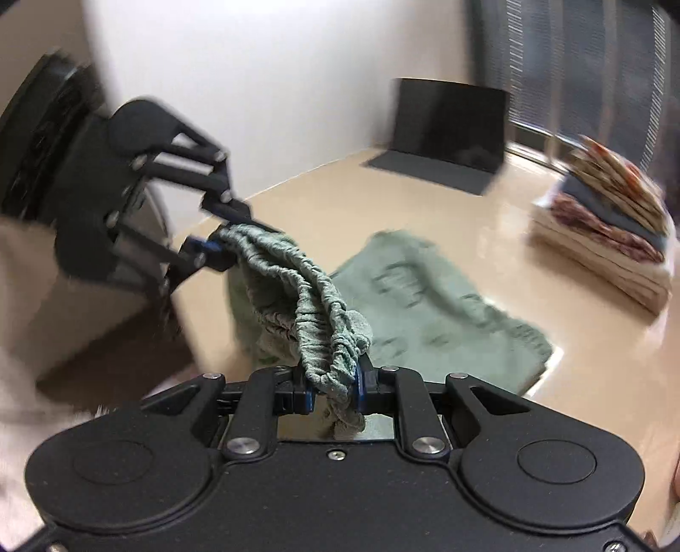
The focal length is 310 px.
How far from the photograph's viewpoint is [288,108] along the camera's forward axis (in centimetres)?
61.1

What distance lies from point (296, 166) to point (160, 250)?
0.57m

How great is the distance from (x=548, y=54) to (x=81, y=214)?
32.64 inches

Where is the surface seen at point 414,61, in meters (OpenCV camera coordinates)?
(0.221, -0.591, 0.708)

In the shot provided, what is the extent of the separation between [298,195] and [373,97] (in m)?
0.33

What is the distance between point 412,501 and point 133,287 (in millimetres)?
202

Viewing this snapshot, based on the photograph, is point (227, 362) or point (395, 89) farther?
point (395, 89)

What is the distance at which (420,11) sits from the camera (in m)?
0.61

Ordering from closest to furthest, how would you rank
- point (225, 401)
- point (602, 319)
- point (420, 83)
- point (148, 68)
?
point (225, 401) < point (602, 319) < point (148, 68) < point (420, 83)

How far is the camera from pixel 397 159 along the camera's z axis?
75.0cm

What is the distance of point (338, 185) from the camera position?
2.269 feet

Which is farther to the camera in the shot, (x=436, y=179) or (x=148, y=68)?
(x=436, y=179)

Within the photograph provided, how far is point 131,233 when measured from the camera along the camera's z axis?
173mm

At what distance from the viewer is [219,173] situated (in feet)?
0.64

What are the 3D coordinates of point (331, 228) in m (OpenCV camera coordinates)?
(-0.006, -0.084, 0.572)

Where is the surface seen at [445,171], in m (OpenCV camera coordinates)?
(0.255, -0.239, 0.672)

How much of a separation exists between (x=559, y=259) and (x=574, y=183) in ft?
0.43

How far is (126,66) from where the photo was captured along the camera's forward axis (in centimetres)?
36.5

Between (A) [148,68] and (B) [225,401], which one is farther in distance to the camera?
(A) [148,68]

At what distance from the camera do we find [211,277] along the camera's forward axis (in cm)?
52.1

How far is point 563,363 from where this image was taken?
304 millimetres

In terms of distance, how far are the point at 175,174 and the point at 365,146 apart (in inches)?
27.34

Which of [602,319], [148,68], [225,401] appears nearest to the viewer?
[225,401]
